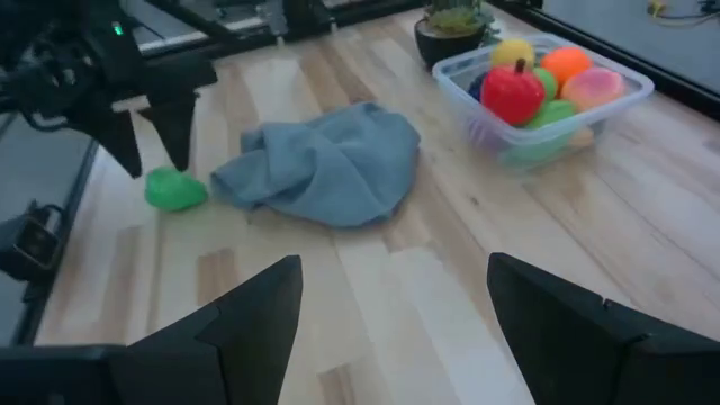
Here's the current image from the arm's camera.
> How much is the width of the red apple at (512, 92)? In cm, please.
5.8 centimeters
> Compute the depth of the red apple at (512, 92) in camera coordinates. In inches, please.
It's 13.1 inches away.
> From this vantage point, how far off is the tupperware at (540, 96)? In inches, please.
It's roughly 13.2 inches from the lens.
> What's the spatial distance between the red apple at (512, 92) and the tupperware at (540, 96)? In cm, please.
Just about 2.9 centimeters.
